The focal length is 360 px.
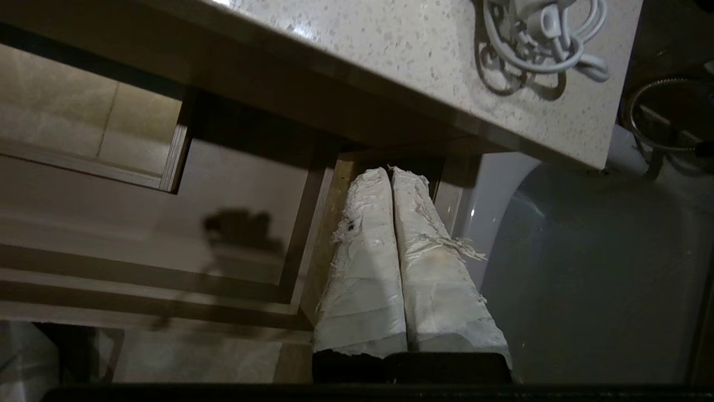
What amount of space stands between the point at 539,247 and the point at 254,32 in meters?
0.617

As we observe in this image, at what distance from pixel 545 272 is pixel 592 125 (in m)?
0.409

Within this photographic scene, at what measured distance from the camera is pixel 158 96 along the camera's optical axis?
2.188 ft

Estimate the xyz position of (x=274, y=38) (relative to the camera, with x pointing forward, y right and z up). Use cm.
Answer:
(21.2, -5.0, 9.7)

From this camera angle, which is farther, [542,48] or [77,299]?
[77,299]

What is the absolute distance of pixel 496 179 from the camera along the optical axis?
581 millimetres

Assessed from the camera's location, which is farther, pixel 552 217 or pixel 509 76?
pixel 552 217

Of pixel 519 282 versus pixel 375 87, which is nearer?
pixel 375 87

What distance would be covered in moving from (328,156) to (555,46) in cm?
51.9

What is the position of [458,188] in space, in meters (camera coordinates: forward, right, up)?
(0.563, 0.158, 0.021)

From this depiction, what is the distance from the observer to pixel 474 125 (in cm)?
29.3

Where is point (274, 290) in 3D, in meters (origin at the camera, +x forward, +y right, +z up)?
(0.770, -0.181, -0.190)

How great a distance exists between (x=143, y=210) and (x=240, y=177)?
0.189 meters

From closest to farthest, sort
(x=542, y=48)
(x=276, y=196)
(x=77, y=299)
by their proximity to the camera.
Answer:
(x=542, y=48) → (x=77, y=299) → (x=276, y=196)

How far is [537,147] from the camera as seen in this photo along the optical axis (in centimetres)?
31.1

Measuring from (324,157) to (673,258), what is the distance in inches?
31.87

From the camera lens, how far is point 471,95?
0.260 metres

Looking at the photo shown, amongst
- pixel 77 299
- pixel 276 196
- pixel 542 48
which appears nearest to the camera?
pixel 542 48

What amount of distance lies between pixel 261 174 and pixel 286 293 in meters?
0.252

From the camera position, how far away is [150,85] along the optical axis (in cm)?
66.1

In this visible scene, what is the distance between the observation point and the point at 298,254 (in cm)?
72.4

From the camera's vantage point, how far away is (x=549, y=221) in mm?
653

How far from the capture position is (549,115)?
0.993 feet
